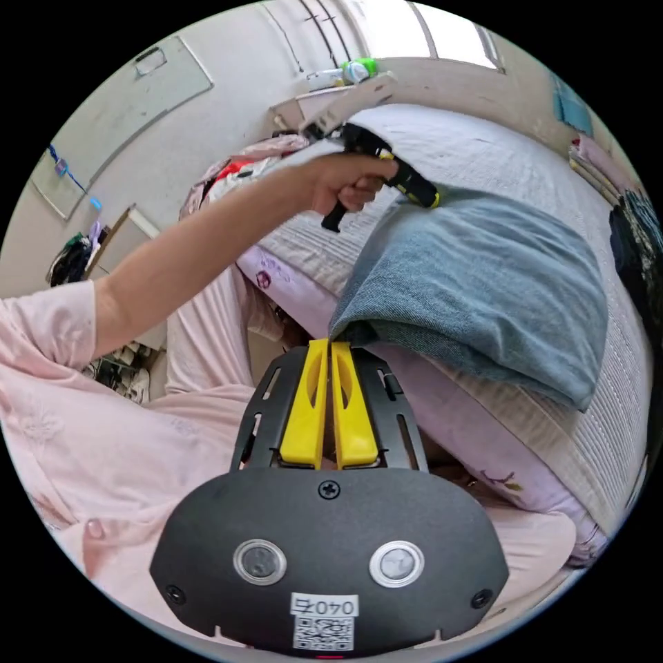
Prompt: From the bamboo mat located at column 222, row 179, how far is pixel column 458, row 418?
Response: I can't tell, because I don't see any bamboo mat.

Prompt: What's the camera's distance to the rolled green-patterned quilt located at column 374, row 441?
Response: I can't spot any rolled green-patterned quilt.

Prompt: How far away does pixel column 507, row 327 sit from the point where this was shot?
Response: Looks like 0.111 m.

